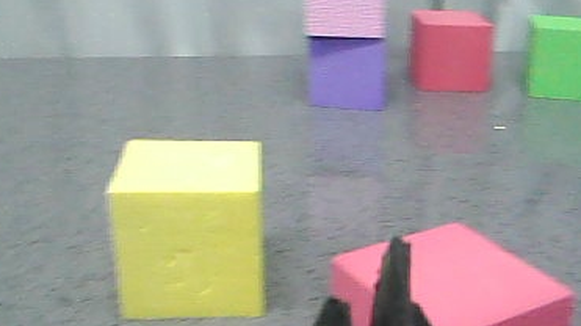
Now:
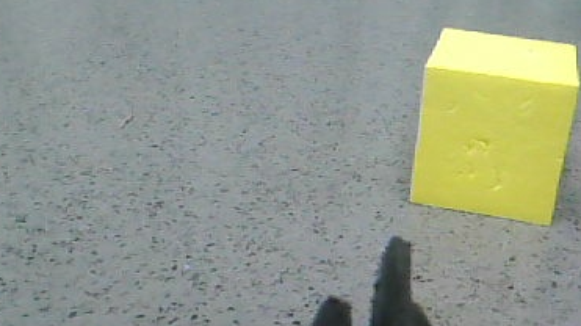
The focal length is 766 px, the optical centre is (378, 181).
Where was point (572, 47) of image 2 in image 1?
[255, 144]
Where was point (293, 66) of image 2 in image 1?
out of view
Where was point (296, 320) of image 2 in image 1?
out of view
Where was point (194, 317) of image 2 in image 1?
out of view
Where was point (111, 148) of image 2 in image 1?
out of view
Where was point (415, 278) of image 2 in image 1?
out of view
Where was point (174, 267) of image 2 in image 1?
out of view
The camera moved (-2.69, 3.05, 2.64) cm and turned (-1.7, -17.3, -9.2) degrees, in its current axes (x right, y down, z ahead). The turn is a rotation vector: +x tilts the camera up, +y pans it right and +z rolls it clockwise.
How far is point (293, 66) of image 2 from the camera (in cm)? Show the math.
Match in image 1: out of view, so can't triangulate
Depth by eye ≈ 48.2 cm
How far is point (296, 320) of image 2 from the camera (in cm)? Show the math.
Match in image 1: out of view, so can't triangulate
Depth by eye ≈ 25.0 cm
